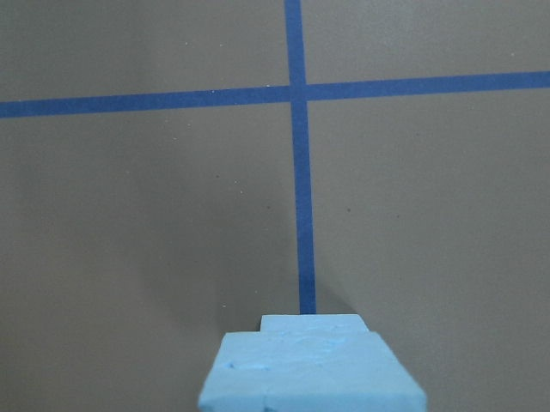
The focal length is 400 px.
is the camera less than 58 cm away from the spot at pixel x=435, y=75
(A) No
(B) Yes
B
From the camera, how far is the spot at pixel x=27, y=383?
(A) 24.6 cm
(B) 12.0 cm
A
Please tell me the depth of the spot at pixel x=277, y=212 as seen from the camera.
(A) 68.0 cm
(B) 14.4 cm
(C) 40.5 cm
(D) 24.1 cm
D
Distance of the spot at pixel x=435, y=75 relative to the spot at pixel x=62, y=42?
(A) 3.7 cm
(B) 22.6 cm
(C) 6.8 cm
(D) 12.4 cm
B
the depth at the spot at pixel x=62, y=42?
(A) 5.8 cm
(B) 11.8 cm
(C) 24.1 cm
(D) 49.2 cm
C
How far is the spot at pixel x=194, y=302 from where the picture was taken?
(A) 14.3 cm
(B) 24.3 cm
B
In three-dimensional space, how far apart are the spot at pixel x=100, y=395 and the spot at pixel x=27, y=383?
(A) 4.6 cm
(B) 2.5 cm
A
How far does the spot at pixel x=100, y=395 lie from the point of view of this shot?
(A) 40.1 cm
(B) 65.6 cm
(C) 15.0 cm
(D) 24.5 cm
D
